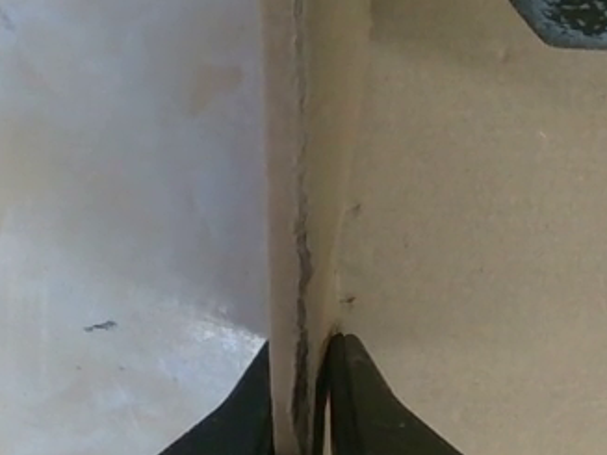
At what distance from the camera does point [281, 201] appear? (in cm) Leave out the unit.
9.9

depth of point [95, 153]
(in cm) Leave out the unit.
14.5

Camera-to-point [598, 379] range? (in cm) Leave out the unit.
15.6

What's the camera depth reading for point [591, 324]? (in cm) Leave out the unit.
15.2

In terms of distance from the camera, does point [136, 65] exceed point [472, 444]?
No.

Please report the distance between the lens and point [56, 218]. (in cm) Leave out the unit.
15.0

Can you estimate how far point [95, 153] is from point [136, 65]? (in cm) Leave out the unit.
1.8

